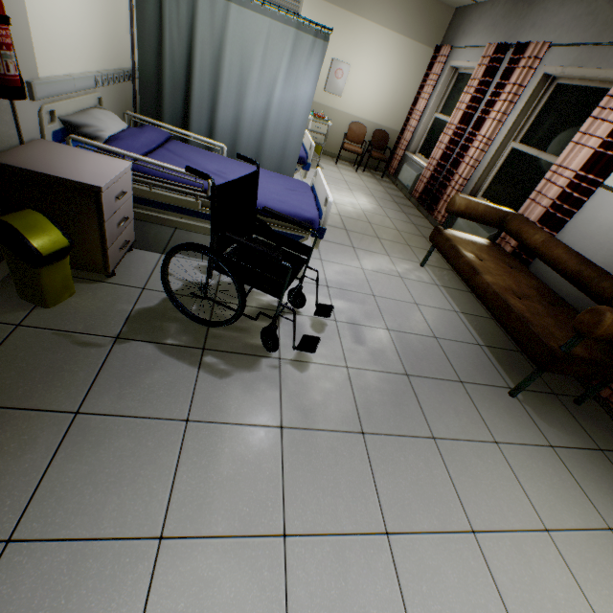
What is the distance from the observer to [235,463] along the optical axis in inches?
59.0

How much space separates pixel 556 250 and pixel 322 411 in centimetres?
291

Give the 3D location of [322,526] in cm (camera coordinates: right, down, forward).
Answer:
(7, 100, 140)

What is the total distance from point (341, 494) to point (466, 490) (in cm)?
78

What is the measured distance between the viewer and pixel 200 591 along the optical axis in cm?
112

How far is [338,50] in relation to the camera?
21.1 feet

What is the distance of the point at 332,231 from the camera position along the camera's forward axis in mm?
4086

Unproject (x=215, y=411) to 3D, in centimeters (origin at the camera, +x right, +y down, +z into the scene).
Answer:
(-50, 57, 167)

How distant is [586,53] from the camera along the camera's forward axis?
11.4 ft

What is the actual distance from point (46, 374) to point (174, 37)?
3276 millimetres

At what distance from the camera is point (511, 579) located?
57.5 inches

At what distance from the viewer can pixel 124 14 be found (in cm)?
292

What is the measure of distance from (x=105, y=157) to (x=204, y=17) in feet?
6.34

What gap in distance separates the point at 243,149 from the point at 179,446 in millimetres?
3323

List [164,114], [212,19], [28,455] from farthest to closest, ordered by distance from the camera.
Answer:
[164,114], [212,19], [28,455]

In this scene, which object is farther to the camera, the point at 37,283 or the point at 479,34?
the point at 479,34

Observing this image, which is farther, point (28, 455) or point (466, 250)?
point (466, 250)

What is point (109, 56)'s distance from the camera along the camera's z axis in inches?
110

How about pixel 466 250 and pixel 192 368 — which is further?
pixel 466 250

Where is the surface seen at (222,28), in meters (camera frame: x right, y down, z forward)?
(-0.81, -2.68, 2.95)

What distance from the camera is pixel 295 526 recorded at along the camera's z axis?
137 cm

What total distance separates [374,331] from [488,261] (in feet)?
5.59

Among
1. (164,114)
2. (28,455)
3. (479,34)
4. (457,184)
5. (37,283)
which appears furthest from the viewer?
(479,34)
